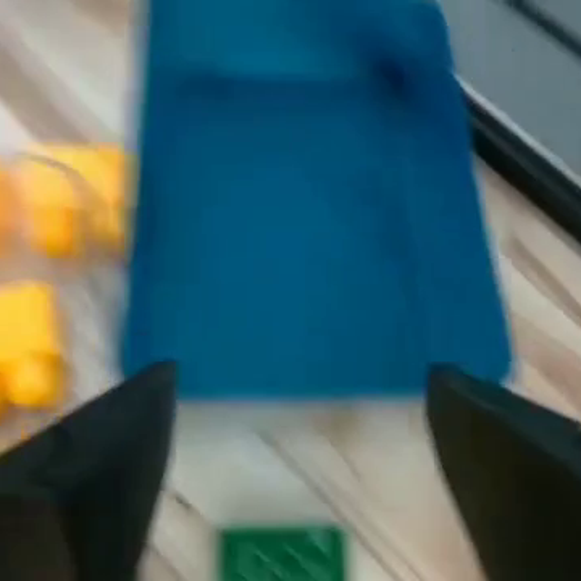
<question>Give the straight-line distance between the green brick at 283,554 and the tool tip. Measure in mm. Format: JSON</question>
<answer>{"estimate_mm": 177}</answer>
